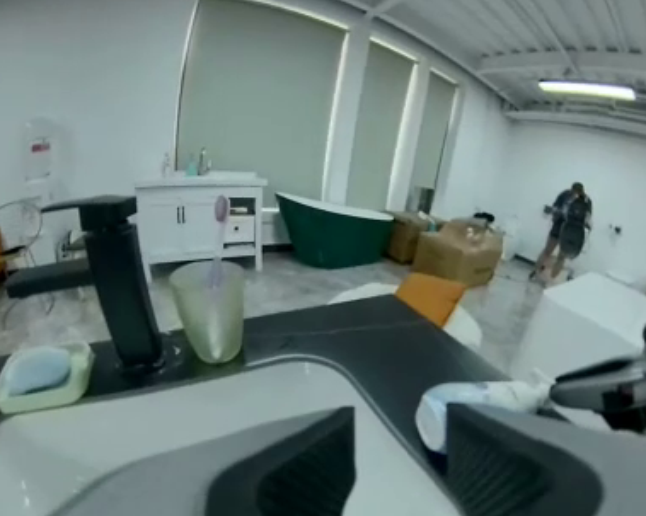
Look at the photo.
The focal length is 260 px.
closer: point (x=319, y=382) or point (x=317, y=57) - point (x=319, y=382)
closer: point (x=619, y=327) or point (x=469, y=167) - point (x=619, y=327)
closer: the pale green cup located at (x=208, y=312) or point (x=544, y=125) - the pale green cup located at (x=208, y=312)
